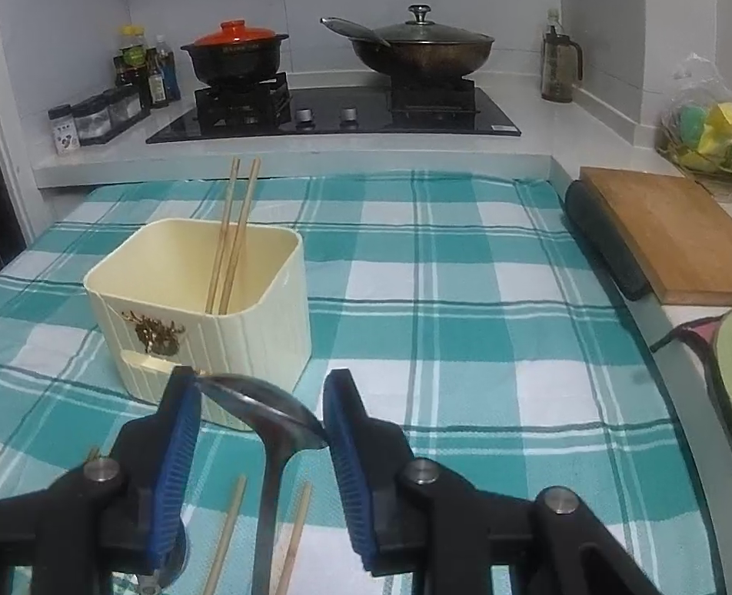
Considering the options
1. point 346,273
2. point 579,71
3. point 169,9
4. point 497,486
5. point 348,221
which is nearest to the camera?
point 497,486

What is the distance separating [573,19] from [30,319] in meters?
1.310

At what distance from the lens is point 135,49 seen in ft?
3.360

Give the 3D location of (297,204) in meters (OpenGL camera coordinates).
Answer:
(-0.102, 0.141, -0.705)

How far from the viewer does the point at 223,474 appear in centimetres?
33.2

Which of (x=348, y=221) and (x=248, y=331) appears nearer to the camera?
(x=248, y=331)

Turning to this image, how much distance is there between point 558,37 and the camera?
985 mm

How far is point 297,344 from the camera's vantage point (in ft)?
1.304

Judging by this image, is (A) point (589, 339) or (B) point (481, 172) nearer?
(A) point (589, 339)

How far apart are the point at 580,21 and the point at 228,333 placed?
1.140m

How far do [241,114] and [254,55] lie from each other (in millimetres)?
134

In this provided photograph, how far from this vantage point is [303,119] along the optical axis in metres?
0.853

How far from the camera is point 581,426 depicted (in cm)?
36.5

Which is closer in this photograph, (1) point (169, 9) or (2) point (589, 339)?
(2) point (589, 339)

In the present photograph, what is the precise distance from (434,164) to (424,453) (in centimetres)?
53.0

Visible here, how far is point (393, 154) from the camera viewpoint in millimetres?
754

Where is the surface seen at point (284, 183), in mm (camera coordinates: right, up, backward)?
(-134, 190, -764)

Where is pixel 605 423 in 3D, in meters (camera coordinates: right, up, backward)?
(0.213, -0.110, -0.364)

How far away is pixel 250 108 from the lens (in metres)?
0.944

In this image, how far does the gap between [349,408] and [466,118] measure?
34.88 inches

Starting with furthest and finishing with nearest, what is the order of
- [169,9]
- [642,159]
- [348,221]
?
[169,9], [642,159], [348,221]

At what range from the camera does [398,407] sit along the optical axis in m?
0.393

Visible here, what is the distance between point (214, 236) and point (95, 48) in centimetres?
94.7
